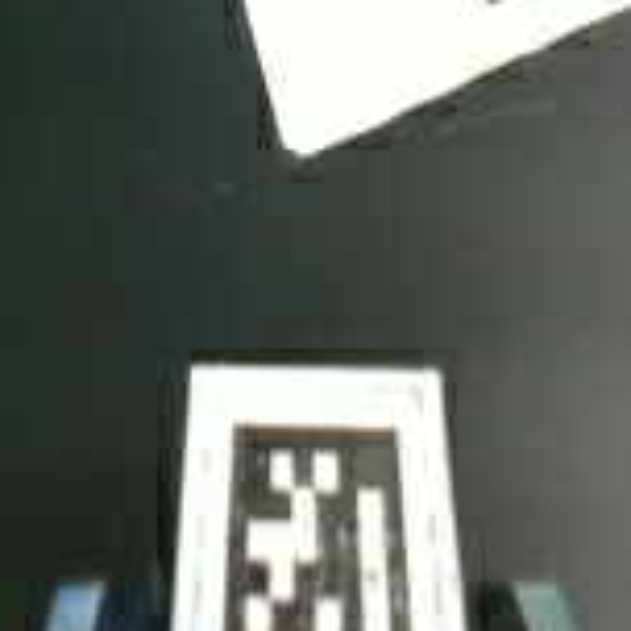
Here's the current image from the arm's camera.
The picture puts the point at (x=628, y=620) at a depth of 3.9 in.
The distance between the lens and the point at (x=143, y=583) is 4.0 in.
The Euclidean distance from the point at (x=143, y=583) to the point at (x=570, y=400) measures 2.8 in.
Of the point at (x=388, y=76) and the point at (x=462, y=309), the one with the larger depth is the point at (x=388, y=76).
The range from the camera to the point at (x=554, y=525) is 4.2 in.
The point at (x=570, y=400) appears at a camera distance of 4.5 in.
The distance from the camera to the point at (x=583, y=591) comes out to 4.0 in.
